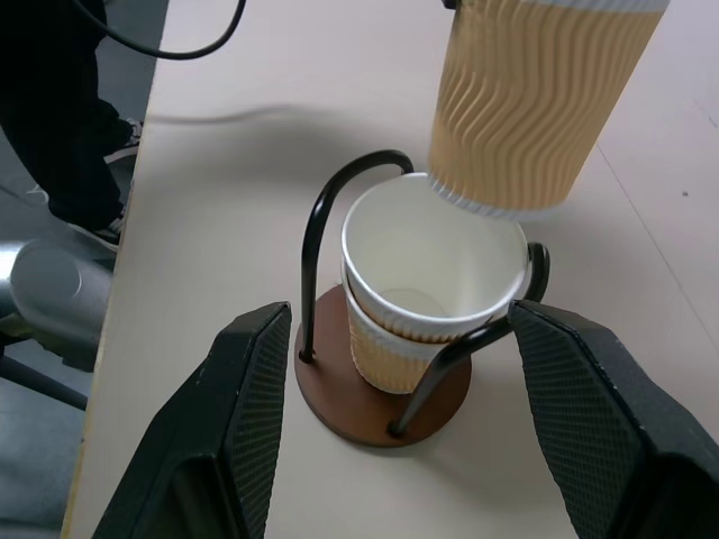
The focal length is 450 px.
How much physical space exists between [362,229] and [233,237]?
0.144 m

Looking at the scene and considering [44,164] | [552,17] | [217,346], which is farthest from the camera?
[44,164]

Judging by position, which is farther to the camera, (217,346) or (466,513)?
(466,513)

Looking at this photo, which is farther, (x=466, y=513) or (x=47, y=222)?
(x=47, y=222)

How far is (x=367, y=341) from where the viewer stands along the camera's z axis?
0.650ft

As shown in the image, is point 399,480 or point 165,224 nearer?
point 399,480

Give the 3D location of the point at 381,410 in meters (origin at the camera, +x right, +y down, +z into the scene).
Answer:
(0.015, 0.079, 0.250)

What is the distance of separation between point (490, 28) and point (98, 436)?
0.263 metres

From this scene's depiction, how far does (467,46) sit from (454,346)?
0.096 m

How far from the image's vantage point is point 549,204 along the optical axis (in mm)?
163

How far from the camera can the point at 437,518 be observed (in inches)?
9.07

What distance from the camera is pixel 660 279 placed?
1.096 ft

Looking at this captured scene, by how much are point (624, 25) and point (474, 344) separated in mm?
101

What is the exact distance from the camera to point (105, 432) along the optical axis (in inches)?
9.35

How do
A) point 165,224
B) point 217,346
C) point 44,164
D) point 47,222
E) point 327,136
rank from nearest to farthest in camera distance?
point 217,346 → point 165,224 → point 327,136 → point 44,164 → point 47,222

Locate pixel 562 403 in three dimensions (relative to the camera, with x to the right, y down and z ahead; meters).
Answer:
(0.036, 0.023, 0.077)

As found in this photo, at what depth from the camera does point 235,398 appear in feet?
0.214

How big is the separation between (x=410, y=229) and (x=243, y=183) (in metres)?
0.173

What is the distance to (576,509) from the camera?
72 mm

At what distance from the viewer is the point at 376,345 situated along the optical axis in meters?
0.194

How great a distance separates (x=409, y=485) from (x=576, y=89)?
0.672 feet

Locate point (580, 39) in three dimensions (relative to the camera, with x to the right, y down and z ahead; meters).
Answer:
(0.062, -0.063, 0.120)

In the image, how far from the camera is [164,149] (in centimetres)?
34.5
